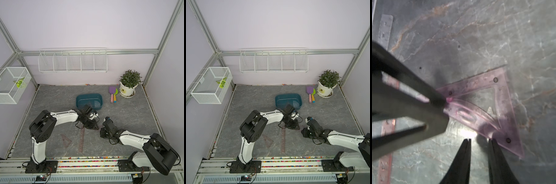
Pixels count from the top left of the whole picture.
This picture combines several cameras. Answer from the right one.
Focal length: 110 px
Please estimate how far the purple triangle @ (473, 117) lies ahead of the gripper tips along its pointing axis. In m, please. 0.020
